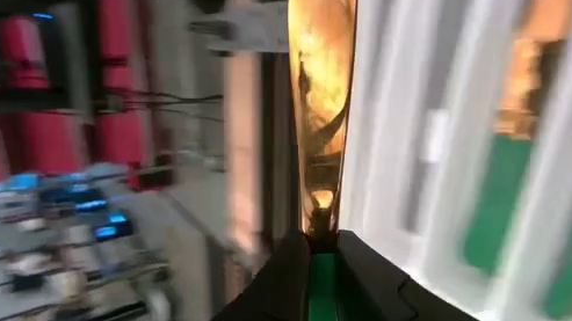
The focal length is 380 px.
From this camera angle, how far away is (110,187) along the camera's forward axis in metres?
4.356

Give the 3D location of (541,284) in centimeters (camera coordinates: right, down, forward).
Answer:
(16.6, 8.1, 23.5)

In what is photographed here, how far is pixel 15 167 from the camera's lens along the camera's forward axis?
177.5 centimetres

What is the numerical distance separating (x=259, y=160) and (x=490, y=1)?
327mm

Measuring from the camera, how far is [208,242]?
9.847 ft

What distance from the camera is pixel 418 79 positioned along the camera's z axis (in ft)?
0.970

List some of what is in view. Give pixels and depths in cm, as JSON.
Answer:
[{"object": "gold blade", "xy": [323, 96], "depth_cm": 8.5}]

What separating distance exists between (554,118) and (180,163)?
3130 mm

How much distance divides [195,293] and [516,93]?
11.880ft

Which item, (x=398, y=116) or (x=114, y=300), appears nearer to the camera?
(x=398, y=116)

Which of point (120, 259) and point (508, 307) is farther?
point (120, 259)

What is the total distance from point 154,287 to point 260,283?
4.570 m

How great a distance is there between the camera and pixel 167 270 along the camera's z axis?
4.045 m

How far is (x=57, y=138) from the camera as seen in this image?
1.790 m

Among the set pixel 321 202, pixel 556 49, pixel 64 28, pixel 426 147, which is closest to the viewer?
pixel 321 202

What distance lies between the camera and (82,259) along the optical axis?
4.113 m

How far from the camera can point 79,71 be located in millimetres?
741

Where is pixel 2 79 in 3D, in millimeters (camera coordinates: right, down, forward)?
(-534, -153, 719)
